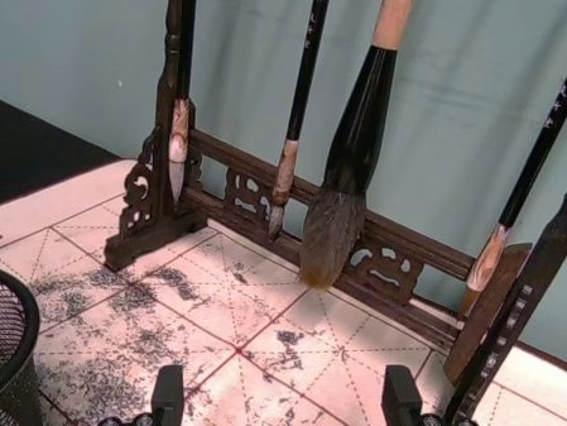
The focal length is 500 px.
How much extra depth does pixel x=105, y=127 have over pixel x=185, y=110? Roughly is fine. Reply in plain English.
Pixel x=105, y=127 is 0.21 metres farther back.
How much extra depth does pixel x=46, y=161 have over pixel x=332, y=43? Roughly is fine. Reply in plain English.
Pixel x=46, y=161 is 0.11 metres farther back.
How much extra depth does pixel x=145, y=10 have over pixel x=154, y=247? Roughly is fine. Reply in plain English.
Pixel x=145, y=10 is 0.06 metres farther back.
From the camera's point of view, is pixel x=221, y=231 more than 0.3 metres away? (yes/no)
Yes
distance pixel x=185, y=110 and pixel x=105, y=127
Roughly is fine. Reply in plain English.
The distance is about 0.25 metres.
